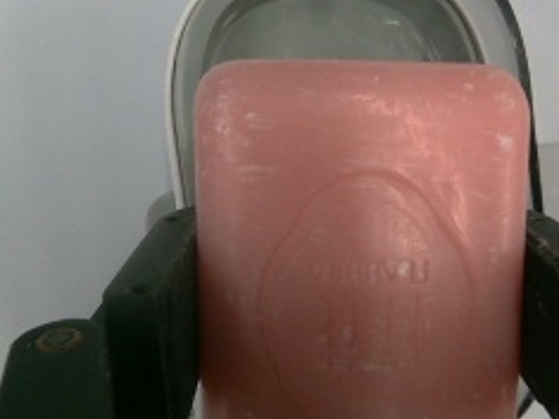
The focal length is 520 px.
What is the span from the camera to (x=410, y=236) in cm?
7.6

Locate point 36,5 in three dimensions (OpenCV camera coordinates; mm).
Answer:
(-79, -67, 176)

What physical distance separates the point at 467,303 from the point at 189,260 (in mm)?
44

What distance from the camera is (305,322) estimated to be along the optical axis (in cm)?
7.8

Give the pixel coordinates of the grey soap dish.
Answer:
(201, 15)

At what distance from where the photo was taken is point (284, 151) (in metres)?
0.076

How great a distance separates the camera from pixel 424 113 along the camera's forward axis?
75 mm

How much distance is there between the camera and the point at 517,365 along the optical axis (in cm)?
8.2

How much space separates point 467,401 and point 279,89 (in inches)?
2.21

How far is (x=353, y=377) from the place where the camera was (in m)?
0.078

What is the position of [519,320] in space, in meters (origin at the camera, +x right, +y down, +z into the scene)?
(0.039, 0.018, 0.082)

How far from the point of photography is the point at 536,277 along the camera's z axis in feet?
0.259

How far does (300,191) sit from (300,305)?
17 millimetres

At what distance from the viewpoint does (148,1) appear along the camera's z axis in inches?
6.85

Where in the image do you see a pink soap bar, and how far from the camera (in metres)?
(362,291), 0.076 metres
